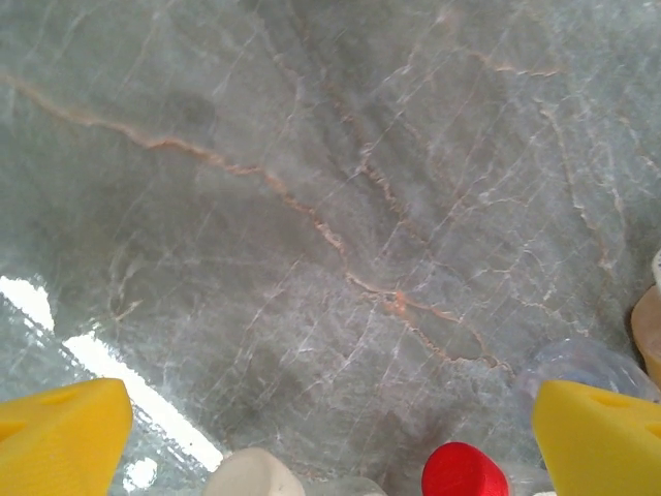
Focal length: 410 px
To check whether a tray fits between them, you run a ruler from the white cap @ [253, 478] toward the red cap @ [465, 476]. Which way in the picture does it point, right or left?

Right

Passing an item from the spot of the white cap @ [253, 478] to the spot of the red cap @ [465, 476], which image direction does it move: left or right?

Right

